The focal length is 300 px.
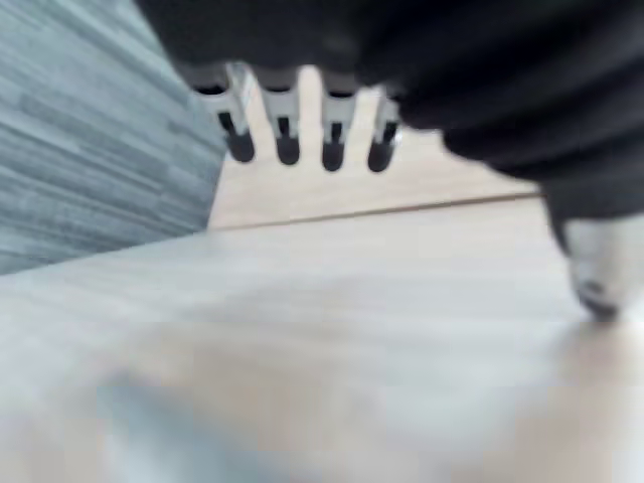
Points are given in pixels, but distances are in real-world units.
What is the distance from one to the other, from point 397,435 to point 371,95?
527 millimetres

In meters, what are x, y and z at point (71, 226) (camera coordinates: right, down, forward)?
(-0.447, -0.037, 0.529)

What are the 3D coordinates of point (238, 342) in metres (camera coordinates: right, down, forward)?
(-0.048, 0.050, 0.160)

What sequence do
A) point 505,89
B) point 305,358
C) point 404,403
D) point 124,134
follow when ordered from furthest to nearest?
point 124,134
point 305,358
point 404,403
point 505,89

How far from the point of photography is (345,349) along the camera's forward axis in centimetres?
14.0

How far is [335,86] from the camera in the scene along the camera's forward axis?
0.130 metres

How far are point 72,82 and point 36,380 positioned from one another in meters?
0.599

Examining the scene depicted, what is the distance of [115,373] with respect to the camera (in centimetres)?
15.4

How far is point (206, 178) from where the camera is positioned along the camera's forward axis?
2.419ft

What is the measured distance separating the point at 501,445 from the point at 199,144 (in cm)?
79.2

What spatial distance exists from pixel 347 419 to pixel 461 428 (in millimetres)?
37

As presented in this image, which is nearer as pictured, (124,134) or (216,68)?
(216,68)

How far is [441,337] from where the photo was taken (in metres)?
0.135

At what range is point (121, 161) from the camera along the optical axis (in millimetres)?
592

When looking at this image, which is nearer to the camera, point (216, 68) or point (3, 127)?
point (216, 68)

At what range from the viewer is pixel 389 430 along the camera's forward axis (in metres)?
0.099

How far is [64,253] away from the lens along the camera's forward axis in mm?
519

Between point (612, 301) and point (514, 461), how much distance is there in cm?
7.3

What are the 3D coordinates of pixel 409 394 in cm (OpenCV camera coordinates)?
(2.9, 5.3, 11.0)

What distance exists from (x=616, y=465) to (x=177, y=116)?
0.815 metres

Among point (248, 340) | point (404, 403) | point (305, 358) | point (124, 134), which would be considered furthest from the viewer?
point (124, 134)

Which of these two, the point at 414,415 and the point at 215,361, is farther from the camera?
the point at 215,361

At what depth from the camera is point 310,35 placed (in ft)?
0.167
